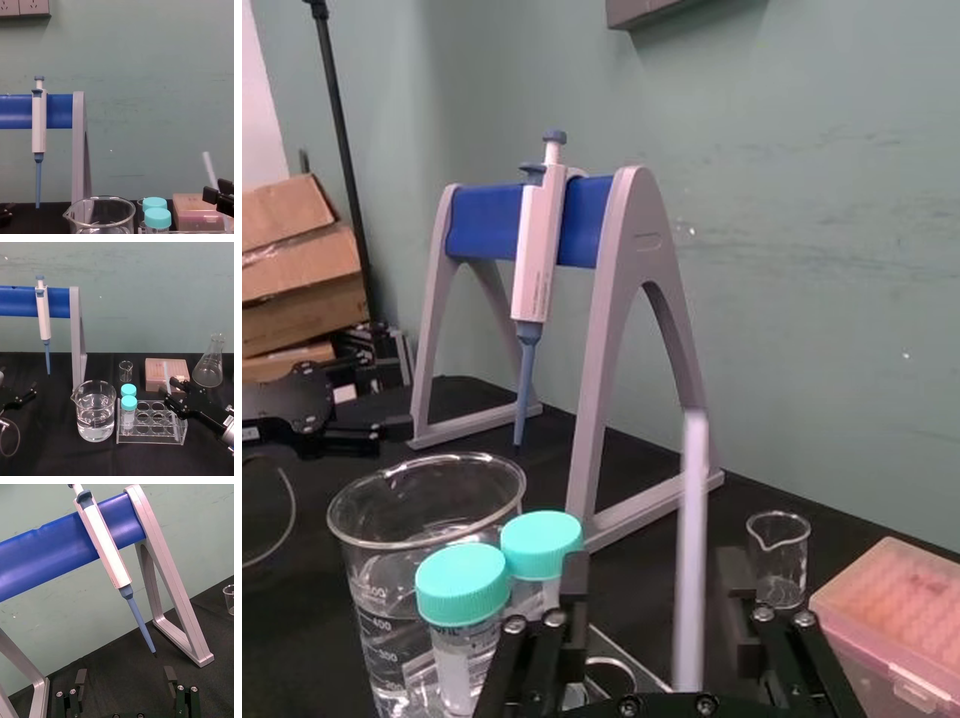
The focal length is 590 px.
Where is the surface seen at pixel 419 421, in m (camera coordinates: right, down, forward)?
(-0.195, 0.067, 0.637)

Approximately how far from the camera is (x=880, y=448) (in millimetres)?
703

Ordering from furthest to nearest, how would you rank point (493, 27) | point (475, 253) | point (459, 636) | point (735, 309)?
point (493, 27) → point (735, 309) → point (475, 253) → point (459, 636)

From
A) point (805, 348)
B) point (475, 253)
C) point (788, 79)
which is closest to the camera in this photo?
point (475, 253)

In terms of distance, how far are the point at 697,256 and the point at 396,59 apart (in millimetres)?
1024

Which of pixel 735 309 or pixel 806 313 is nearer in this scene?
pixel 806 313

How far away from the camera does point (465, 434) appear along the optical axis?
2.206 feet

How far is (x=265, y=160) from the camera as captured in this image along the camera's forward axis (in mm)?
2377

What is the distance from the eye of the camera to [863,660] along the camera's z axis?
268mm

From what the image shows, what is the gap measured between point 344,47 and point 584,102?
1.050m

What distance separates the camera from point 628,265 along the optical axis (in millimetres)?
411

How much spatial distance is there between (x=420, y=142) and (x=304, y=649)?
1.307 metres

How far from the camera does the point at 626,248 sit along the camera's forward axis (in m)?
0.407

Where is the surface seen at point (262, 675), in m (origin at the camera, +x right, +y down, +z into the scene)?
(-0.195, 0.183, 0.340)

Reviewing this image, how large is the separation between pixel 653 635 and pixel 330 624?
207 mm

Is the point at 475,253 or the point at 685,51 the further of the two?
the point at 685,51

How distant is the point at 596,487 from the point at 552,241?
0.186 metres

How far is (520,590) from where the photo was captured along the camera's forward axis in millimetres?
232

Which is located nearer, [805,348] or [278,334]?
[805,348]

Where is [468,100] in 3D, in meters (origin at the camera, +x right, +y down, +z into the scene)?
(-0.272, -0.532, 1.226)

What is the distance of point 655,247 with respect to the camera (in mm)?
423

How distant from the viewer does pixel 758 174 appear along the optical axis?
74.7cm

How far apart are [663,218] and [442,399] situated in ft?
1.595
